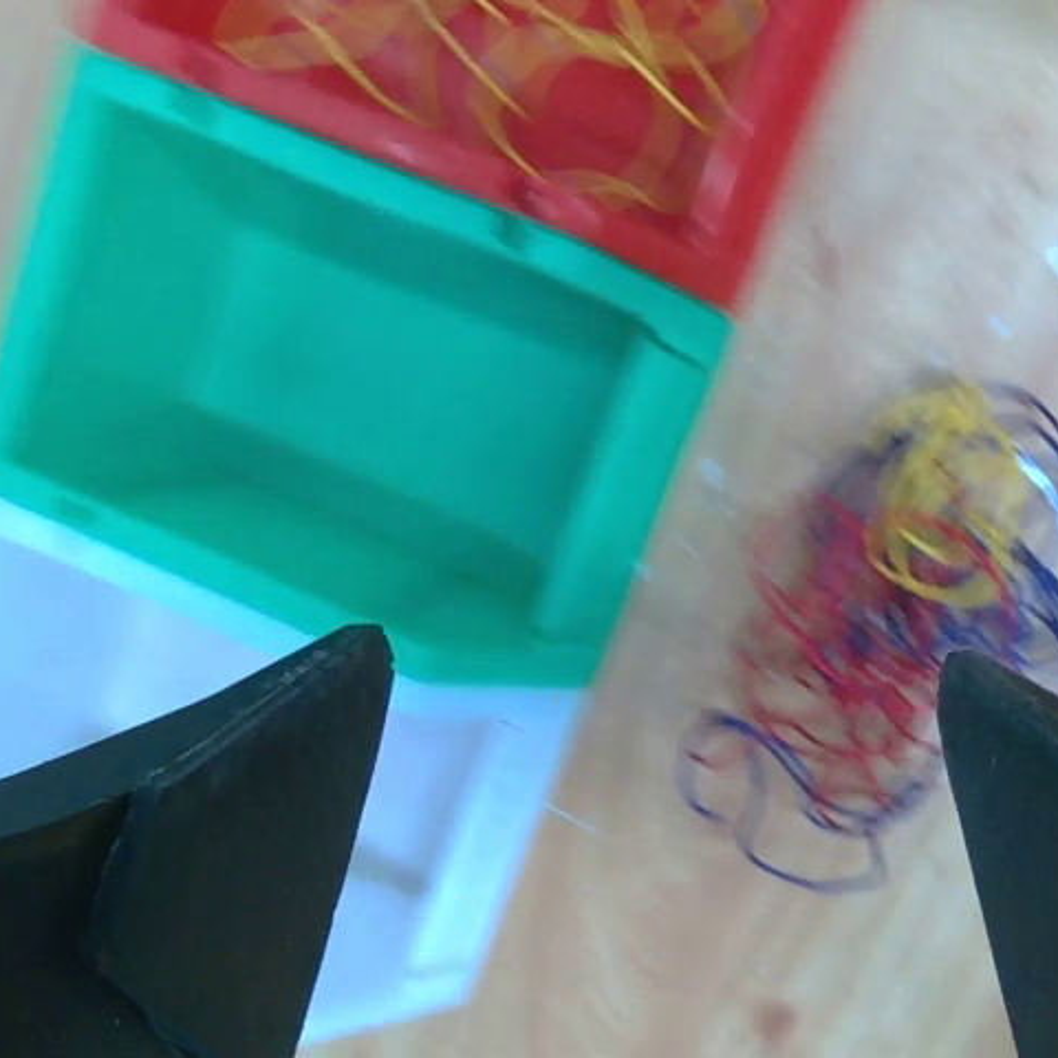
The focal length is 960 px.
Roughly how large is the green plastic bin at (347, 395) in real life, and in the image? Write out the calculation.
Actual size ≈ 18.1 cm
Edges: (22, 272), (650, 518)
Size in pixels = √((650 − 22)² + (518 − 272)²) = 674 px
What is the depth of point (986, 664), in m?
0.130
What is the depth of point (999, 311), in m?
0.297
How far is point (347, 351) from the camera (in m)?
0.321
